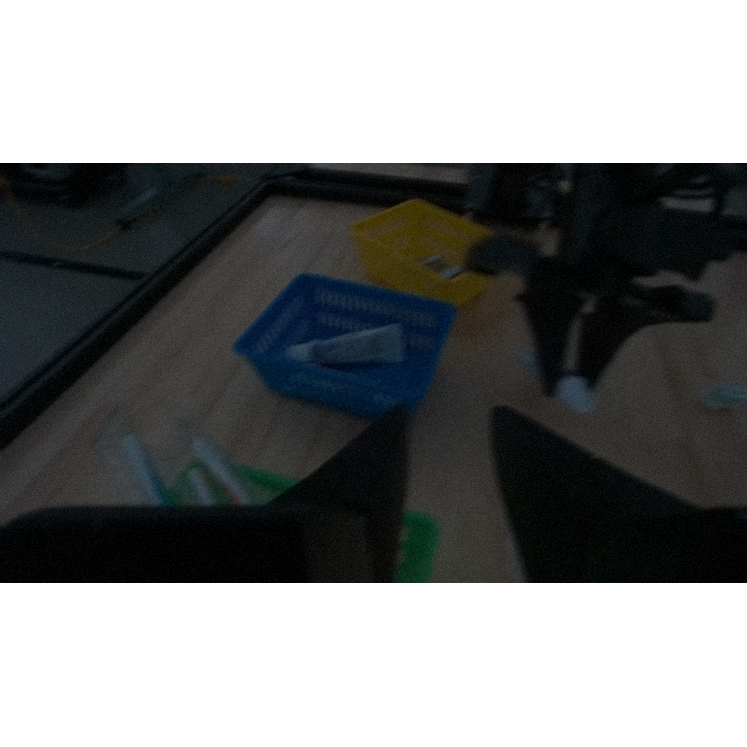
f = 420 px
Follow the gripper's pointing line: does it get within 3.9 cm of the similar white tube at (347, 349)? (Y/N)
N
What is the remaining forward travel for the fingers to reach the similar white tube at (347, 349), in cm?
Around 25.2 cm
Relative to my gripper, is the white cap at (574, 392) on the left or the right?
Right
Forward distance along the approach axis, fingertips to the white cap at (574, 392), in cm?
Around 16.9 cm
